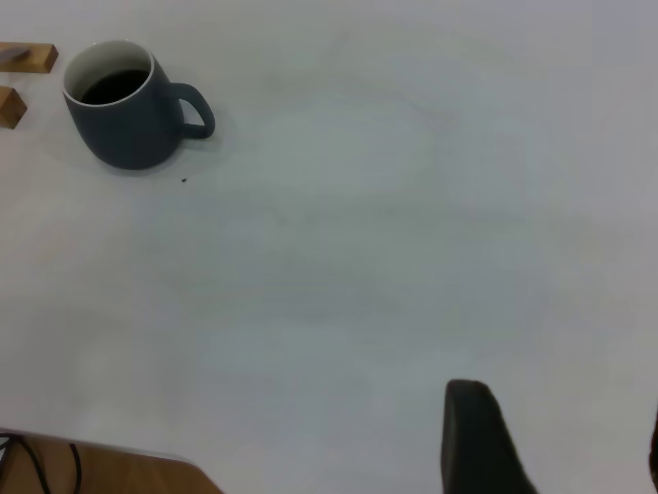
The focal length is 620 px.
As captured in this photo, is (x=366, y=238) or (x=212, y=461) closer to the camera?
(x=212, y=461)

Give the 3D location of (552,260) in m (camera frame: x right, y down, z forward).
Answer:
(0.196, 0.007, 0.538)

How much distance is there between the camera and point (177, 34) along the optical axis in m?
0.70

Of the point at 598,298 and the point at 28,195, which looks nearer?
the point at 598,298

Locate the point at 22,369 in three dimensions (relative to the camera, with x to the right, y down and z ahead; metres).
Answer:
(-0.244, 0.095, 0.511)

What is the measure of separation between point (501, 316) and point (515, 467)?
0.44 meters

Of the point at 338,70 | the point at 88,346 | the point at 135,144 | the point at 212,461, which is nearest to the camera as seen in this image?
the point at 212,461

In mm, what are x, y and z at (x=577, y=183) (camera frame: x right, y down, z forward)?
(232, -63, 576)

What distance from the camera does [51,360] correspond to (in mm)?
513

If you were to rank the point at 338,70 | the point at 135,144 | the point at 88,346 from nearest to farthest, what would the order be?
1. the point at 88,346
2. the point at 135,144
3. the point at 338,70

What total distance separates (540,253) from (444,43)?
0.27 meters

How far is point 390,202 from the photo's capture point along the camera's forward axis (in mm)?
575

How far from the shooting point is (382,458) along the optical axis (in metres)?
0.46

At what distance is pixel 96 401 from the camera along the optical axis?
0.49 m

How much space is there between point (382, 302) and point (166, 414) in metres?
0.20

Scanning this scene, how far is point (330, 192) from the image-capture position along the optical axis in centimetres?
58.3

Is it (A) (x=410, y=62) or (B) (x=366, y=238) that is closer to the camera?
(B) (x=366, y=238)

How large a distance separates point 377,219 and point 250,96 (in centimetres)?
19.8

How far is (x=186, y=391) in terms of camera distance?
496 mm

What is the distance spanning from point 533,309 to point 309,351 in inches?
7.34

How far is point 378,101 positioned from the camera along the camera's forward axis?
63.6 centimetres

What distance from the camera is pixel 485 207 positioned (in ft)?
1.86

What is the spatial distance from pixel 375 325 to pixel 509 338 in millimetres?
107
